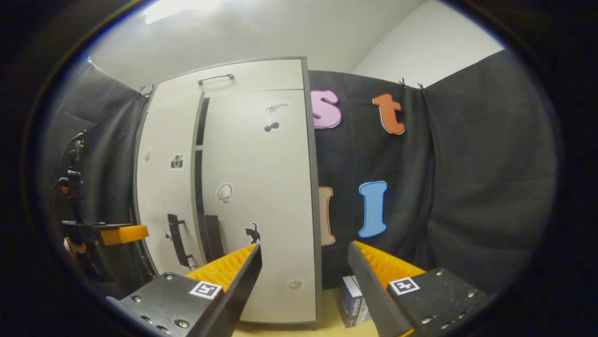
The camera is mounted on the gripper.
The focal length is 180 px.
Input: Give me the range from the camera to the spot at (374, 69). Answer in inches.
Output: About 60.5 in.
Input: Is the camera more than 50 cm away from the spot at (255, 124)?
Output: No.
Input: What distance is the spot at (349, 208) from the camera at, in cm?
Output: About 75.6 cm.
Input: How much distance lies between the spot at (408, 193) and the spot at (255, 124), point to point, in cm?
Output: About 81.4 cm.
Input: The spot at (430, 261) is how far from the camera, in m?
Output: About 0.691 m.
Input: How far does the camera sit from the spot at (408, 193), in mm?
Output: About 761 mm.
